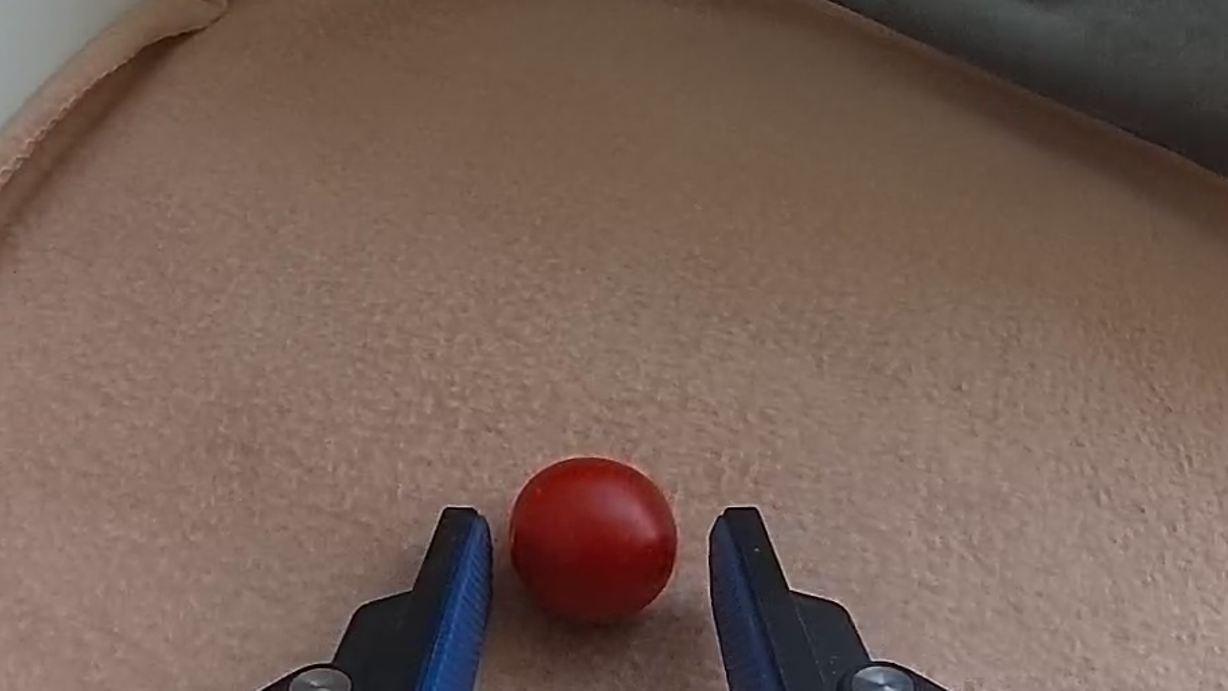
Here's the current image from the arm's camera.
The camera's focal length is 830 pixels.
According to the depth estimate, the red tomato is 0.11 m from the camera.
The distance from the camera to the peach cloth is 0.18 m.
